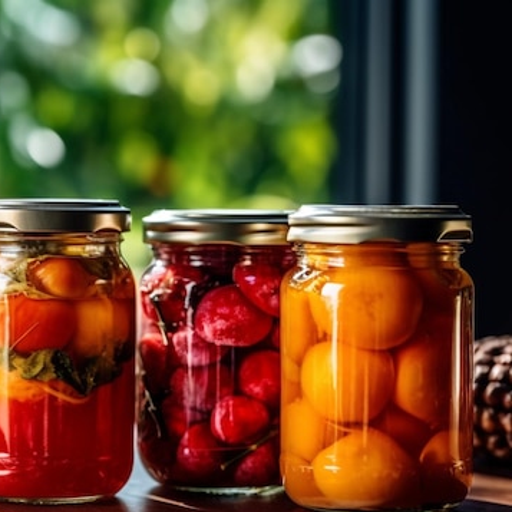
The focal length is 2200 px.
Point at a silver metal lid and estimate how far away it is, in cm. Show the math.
Pixel: (379, 224)
Edges: (288, 223), (471, 224)
Size in the image = √((471 − 288)² + (224 − 223)²) = 183 px
Real size ≈ 7.7 cm
Distance from the camera = focal length × real size ÷ size in the image = 2200 × 7.7 ÷ 183 = 92.6 cm
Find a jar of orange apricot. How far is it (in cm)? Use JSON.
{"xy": [376, 360], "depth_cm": 93.6}
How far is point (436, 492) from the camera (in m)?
0.943
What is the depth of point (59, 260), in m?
0.977
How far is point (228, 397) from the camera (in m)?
1.002
